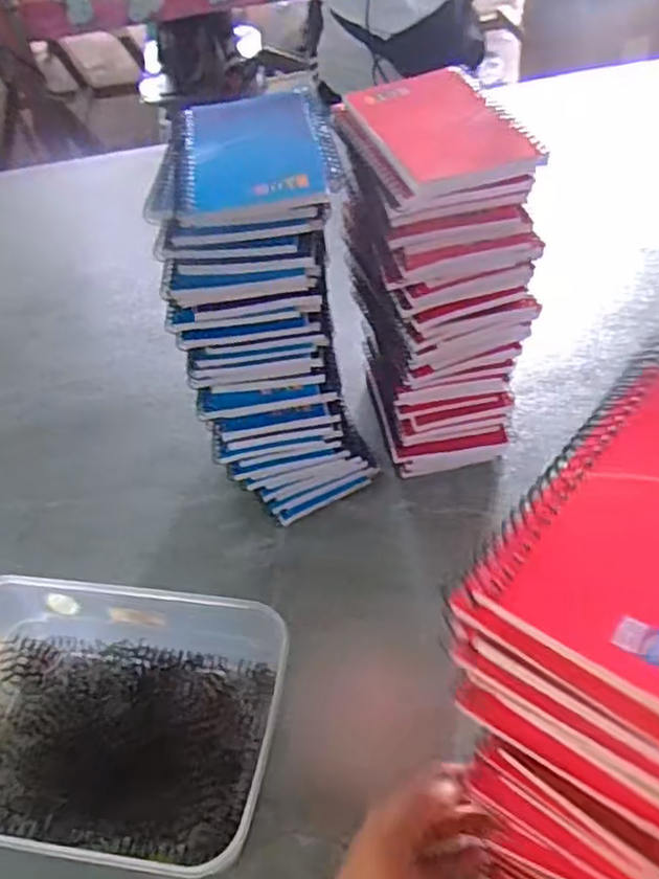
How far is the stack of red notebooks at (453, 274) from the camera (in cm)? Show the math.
Edge pixels: (437, 69), (484, 462)
Actual span ≈ 30.0 cm
Span in the image = √((484 − 437)² + (462 − 69)²) = 396 px
Focal length ≈ 720 px
Depth = focal length × actual span ÷ span in the image = 720 × 30.0 ÷ 396 = 54.5 cm
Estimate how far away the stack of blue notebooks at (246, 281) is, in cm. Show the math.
Edge pixels: (226, 101), (303, 518)
Actual span ≈ 31.9 cm
Span in the image = √((303 − 226)² + (518 − 101)²) = 424 px
Depth = focal length × actual span ÷ span in the image = 720 × 31.9 ÷ 424 = 54.2 cm
